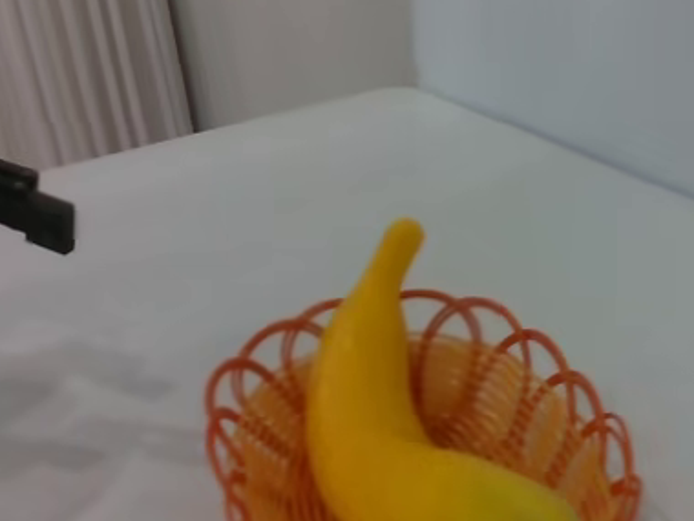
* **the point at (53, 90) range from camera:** 165.8 centimeters
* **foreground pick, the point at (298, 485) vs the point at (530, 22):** The point at (298, 485)
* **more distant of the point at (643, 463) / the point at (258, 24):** The point at (258, 24)
